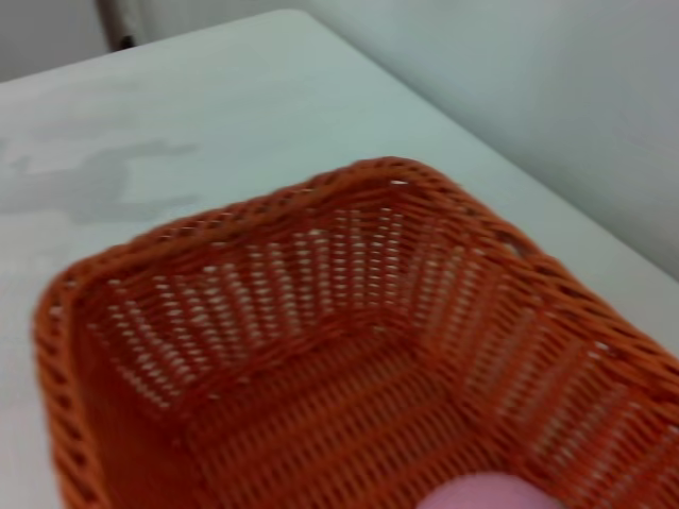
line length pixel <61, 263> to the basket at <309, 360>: 21cm
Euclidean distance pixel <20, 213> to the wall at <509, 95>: 43cm
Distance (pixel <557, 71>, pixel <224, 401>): 36cm
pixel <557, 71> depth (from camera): 52cm
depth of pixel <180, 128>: 63cm
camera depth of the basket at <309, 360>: 42cm
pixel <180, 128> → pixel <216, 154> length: 6cm
